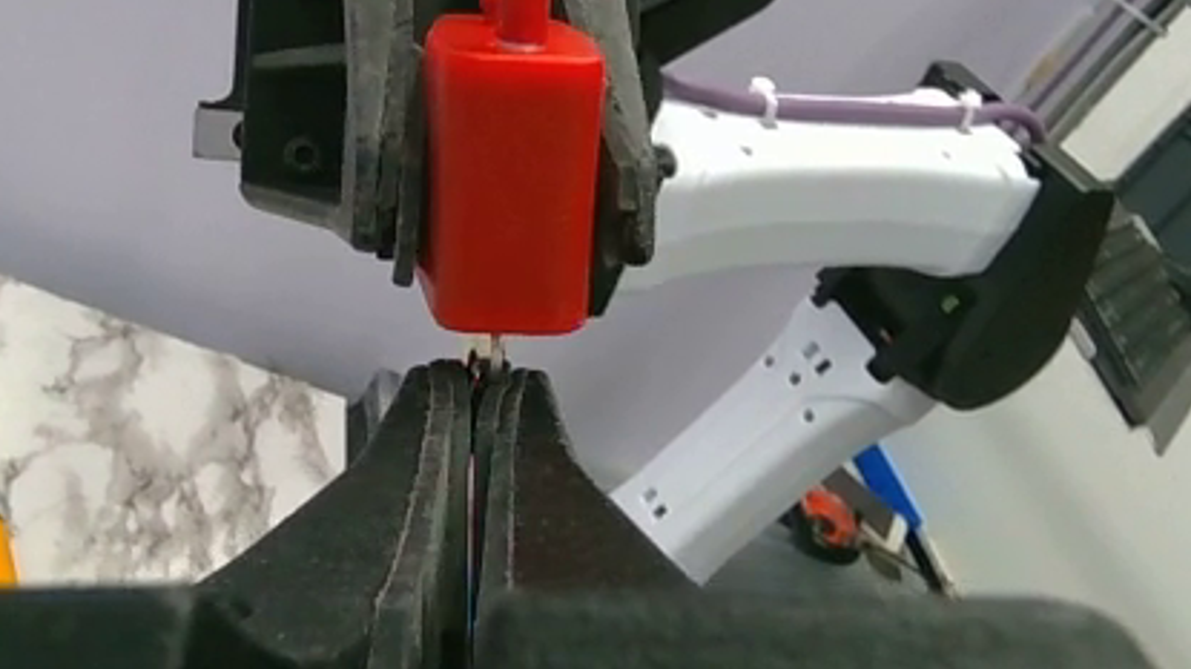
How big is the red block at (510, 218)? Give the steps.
Actual size ≈ 3.0 cm
Opposite edges: (508, 334), (515, 50)
Size in the image = sqrt((515 - 508)^2 + (334 - 50)^2) = 284 px
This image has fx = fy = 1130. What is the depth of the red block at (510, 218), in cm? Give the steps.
Depth = focal length * actual size / size in the image = 1130 * 3.0 / 284 = 11.9 cm
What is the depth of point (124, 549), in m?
0.62
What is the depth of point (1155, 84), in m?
2.87
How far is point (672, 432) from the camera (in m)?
0.94
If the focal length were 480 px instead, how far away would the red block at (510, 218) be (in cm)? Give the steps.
Depth = focal length * actual size / size in the image = 480 * 3.0 / 284 = 5.1 cm
